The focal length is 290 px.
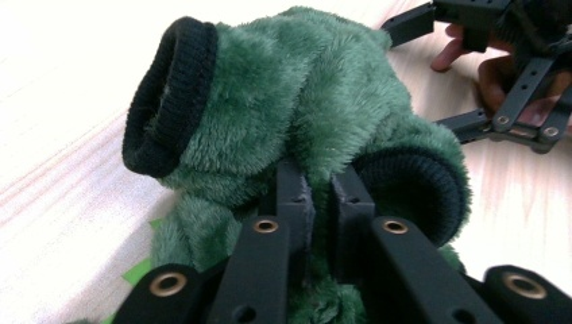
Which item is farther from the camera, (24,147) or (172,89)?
(24,147)

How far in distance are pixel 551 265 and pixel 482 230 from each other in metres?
0.055

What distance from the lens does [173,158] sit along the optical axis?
0.330 ft

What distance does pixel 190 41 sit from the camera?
7.6 cm

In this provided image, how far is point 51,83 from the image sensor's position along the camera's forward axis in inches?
5.60

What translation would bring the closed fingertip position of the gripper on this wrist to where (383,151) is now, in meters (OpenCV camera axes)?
(0.023, -0.011, -0.017)

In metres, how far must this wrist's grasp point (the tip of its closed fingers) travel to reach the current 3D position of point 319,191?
0.022

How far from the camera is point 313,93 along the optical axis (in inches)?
4.28

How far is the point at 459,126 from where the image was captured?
0.577 ft

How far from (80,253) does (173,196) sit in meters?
0.041

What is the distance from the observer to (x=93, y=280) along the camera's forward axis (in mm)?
112

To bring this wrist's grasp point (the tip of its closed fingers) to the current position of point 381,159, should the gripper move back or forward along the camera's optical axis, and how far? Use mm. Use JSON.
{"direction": "back", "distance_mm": 18}

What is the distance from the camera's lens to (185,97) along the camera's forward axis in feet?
0.261

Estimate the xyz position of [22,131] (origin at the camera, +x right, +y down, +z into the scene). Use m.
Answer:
(-0.116, -0.013, 0.128)

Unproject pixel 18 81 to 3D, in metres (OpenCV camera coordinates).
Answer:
(-0.127, -0.038, 0.137)

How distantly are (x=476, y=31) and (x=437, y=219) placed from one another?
0.604 feet

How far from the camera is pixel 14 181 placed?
0.389ft

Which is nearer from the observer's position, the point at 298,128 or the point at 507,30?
the point at 298,128

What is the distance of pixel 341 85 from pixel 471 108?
194mm

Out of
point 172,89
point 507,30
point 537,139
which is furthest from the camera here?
point 507,30

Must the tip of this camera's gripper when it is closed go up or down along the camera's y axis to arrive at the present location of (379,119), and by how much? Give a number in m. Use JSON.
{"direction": "up", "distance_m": 0.023}

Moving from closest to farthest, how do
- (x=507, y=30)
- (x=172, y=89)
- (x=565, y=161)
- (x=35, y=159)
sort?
(x=172, y=89), (x=35, y=159), (x=507, y=30), (x=565, y=161)

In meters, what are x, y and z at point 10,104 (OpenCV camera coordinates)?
(-0.125, -0.026, 0.132)

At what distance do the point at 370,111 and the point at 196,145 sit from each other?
0.210ft

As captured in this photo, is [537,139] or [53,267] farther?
[537,139]

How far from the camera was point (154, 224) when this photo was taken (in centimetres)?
12.8
